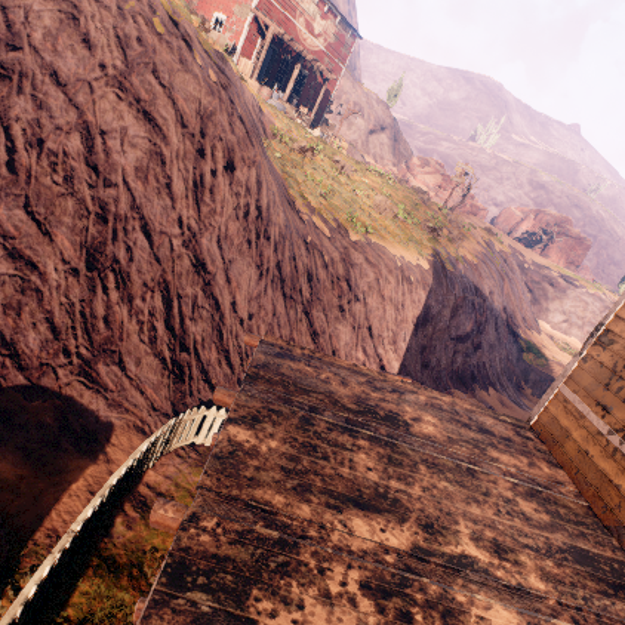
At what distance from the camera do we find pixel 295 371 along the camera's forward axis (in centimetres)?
638

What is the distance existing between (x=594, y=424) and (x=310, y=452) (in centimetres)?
399

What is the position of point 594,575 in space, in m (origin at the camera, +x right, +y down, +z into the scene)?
(2.64, 2.47, 4.34)

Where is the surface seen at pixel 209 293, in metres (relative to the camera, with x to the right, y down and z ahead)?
(-2.61, -0.43, 11.97)

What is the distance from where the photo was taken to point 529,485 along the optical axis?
558cm

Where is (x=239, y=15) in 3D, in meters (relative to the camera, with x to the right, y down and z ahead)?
(-3.92, -15.60, 26.26)

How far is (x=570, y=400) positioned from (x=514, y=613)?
4.03 metres

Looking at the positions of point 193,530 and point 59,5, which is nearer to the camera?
point 193,530

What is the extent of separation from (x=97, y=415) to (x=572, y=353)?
35.2 metres

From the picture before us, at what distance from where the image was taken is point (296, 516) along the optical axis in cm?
375

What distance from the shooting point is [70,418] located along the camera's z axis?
8894 mm

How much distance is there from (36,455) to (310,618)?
6828 millimetres

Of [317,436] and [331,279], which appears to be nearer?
[317,436]

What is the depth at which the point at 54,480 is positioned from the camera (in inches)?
297

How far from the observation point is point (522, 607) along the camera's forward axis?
3625 mm

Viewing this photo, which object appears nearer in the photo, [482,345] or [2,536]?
[2,536]

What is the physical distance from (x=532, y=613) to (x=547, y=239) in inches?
2408

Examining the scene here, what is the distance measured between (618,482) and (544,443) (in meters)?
1.49

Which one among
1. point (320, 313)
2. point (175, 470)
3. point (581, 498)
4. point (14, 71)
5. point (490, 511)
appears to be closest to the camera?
point (490, 511)

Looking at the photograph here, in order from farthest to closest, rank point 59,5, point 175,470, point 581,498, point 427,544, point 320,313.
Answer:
point 320,313, point 59,5, point 175,470, point 581,498, point 427,544

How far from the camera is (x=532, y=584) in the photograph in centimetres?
393

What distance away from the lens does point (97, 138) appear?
10779mm

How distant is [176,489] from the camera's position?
859 cm
